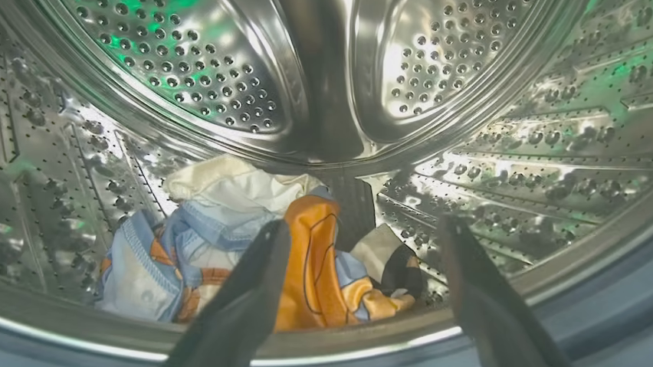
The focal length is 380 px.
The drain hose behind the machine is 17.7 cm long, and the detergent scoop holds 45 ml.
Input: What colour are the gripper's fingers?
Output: Dark grey or black
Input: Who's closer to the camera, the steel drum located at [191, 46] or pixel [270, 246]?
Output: pixel [270, 246]
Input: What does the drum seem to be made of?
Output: It seems to be made of shiny metal.
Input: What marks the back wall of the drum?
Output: It is dotted with many small round holes.
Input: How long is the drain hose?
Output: The drain hose is 17.7 cm long.
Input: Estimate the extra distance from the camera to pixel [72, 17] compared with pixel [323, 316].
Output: 12.5 centimetres
